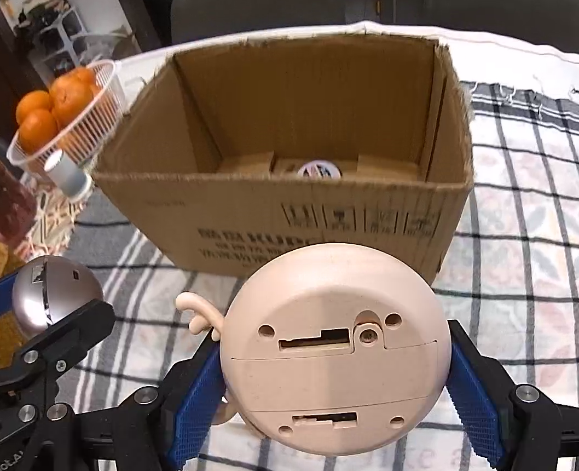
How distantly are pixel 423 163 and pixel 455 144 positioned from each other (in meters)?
0.133

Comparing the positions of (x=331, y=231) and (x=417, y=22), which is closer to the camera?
(x=331, y=231)

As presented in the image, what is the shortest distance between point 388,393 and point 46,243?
0.500m

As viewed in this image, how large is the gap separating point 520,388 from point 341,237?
13.6 cm

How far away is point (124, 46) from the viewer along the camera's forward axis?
1.396m

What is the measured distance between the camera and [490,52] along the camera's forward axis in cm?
42.3

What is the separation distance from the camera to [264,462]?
0.221m

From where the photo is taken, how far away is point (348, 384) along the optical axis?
8.6cm

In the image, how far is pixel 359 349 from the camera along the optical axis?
8.4cm

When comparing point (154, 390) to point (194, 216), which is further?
point (194, 216)

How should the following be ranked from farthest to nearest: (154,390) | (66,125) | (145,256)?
(66,125), (145,256), (154,390)

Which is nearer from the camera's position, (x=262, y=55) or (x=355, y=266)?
(x=355, y=266)

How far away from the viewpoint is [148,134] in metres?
0.251

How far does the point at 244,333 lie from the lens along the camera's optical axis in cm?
8.9

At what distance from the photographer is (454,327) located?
0.099m

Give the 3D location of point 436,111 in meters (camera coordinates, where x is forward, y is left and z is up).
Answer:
(0.225, -0.109, 0.095)

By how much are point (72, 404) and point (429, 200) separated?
38.1cm

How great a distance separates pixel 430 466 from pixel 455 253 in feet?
0.602

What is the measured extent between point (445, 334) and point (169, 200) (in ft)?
0.550

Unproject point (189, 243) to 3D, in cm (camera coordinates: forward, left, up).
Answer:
(24.9, 7.6, -0.6)

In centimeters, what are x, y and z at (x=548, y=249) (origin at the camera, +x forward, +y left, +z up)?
(25.0, -24.2, -1.3)

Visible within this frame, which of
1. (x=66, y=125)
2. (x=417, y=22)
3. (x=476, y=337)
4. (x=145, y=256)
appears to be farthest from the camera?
(x=417, y=22)

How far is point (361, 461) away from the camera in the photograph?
0.207 m
